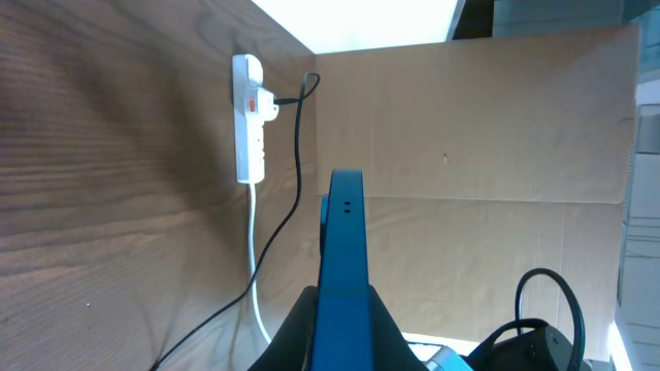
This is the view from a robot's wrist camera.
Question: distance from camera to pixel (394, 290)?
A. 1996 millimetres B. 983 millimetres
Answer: B. 983 millimetres

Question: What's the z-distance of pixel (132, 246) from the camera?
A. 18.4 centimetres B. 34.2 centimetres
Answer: B. 34.2 centimetres

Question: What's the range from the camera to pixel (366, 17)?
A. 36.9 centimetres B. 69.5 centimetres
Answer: B. 69.5 centimetres

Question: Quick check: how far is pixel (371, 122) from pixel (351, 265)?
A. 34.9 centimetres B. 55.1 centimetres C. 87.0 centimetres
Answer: C. 87.0 centimetres

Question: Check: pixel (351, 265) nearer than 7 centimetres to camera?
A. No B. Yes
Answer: A. No

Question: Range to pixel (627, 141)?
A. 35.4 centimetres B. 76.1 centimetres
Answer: B. 76.1 centimetres

